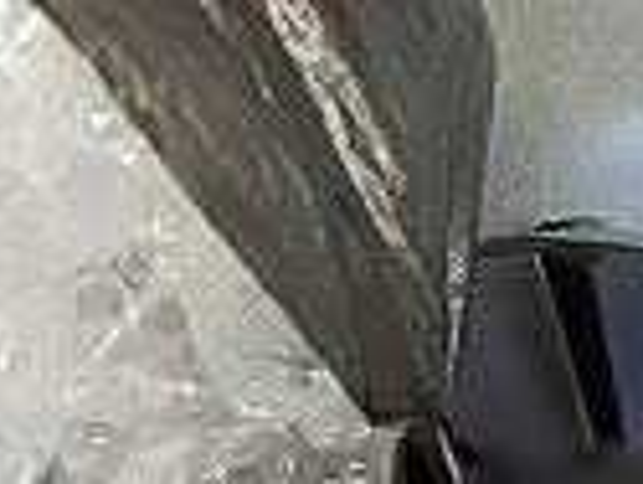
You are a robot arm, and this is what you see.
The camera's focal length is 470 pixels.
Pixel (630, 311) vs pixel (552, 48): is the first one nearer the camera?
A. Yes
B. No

A. Yes

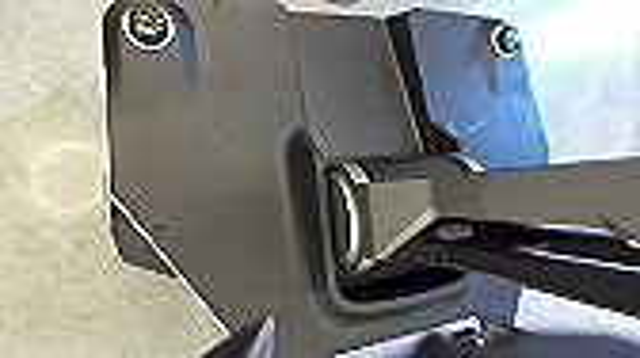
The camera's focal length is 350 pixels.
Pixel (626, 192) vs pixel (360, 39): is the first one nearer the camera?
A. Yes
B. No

A. Yes

